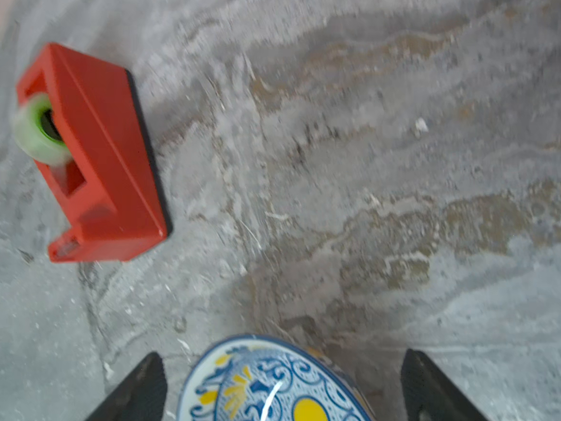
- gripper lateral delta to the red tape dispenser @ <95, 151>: 6 inches left
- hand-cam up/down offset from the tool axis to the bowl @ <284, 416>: 5 inches down
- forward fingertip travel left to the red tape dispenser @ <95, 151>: 6 inches
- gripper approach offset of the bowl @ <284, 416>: 2 inches
